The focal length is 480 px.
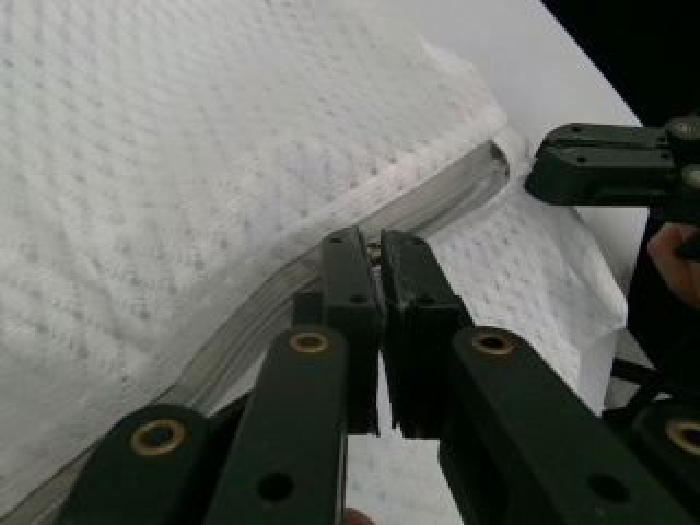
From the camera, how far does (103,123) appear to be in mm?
128

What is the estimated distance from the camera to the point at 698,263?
198 mm

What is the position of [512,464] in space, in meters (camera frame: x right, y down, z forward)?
(0.018, 0.023, 0.054)

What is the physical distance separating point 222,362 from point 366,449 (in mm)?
53

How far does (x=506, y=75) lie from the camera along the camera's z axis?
0.945 ft

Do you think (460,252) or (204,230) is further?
(460,252)

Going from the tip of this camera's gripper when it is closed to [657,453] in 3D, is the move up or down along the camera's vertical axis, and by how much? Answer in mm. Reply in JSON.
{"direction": "down", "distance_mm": 20}

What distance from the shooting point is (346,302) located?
3.18 inches

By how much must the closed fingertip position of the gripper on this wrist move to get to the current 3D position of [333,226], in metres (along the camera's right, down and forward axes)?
(-0.008, -0.012, 0.017)

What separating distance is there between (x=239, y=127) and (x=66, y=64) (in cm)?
5.0

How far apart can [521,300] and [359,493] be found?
10.4 centimetres

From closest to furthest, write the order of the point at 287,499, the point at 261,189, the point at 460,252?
1. the point at 287,499
2. the point at 261,189
3. the point at 460,252

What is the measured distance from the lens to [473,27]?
0.291 metres

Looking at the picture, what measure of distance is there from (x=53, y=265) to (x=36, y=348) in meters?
0.019

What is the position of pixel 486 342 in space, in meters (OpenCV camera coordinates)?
(0.021, 0.012, 0.074)

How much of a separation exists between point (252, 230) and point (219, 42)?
84 mm

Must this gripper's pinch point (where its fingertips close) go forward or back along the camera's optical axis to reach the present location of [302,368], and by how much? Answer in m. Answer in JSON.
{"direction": "back", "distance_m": 0.046}

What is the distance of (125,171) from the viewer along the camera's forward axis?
0.411ft

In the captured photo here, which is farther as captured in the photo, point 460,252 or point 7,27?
point 460,252

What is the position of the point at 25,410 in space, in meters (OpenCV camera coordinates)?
(-0.065, 0.030, 0.091)

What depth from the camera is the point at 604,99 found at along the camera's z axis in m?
0.363

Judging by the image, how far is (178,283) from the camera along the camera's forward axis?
10.3cm

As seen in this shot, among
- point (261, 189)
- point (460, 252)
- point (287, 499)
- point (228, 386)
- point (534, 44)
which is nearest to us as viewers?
point (287, 499)

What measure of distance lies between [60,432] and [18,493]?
0.016 meters

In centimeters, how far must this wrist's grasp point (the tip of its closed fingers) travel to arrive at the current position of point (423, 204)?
5.3

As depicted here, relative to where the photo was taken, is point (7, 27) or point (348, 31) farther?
point (348, 31)

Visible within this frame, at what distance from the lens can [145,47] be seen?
0.145 m
